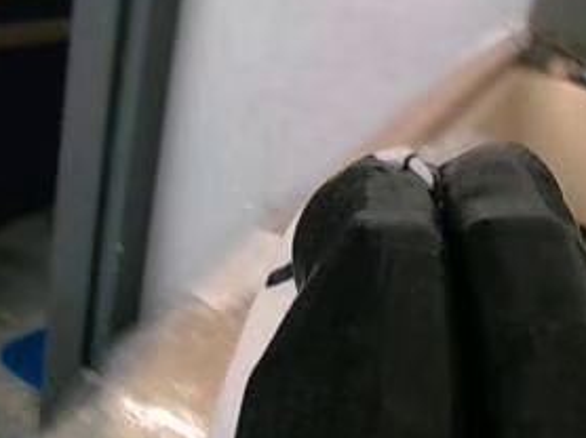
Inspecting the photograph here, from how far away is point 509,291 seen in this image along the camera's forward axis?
6.8cm

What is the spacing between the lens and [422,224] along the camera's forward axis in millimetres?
75

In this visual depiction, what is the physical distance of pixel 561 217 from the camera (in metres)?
0.08

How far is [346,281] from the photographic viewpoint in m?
0.07

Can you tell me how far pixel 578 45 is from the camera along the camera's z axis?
0.43 m

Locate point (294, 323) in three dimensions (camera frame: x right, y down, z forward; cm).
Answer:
(0.0, 0.8, 6.7)

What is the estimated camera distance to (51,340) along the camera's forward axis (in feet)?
2.73

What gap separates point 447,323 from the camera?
2.60 inches

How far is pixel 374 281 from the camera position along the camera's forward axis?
6.6cm

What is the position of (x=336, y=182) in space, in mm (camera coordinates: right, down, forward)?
(5, -4, 91)

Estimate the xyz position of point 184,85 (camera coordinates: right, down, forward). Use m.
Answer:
(-0.098, -0.122, 0.773)

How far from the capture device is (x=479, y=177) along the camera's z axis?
0.285 ft
